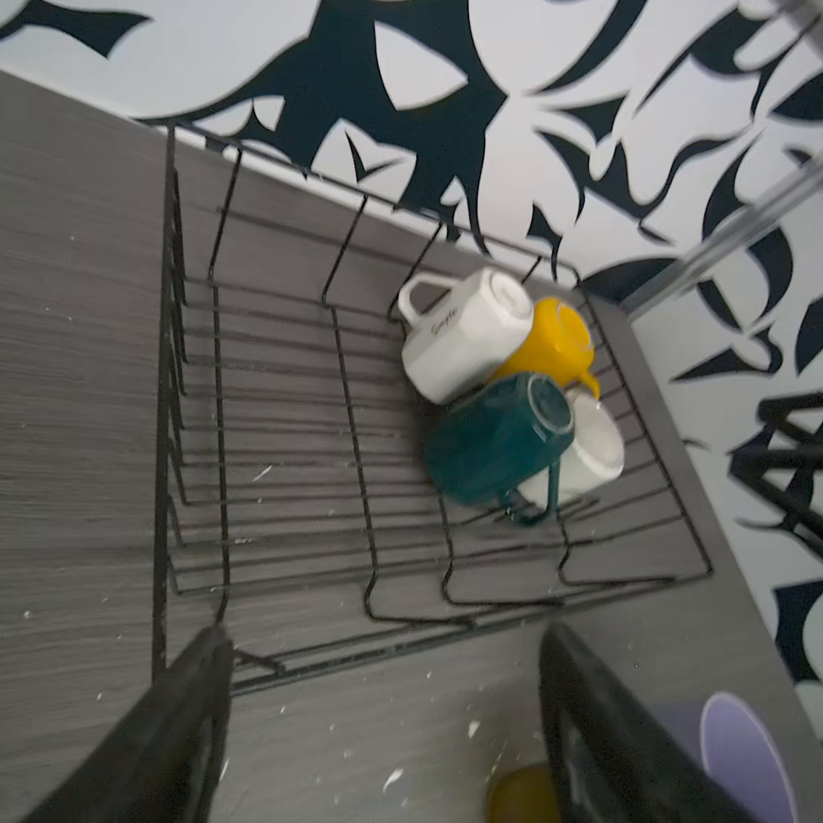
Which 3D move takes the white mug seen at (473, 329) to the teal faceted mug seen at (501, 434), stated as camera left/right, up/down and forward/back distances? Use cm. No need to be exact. right by 1 centimeter; down by 8 centimeters; back by 5 centimeters
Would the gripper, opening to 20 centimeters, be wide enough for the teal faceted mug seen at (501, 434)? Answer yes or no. yes
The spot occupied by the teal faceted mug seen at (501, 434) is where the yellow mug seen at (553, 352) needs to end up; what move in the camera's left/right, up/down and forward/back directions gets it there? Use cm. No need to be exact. left by 7 centimeters; down by 6 centimeters; back by 9 centimeters
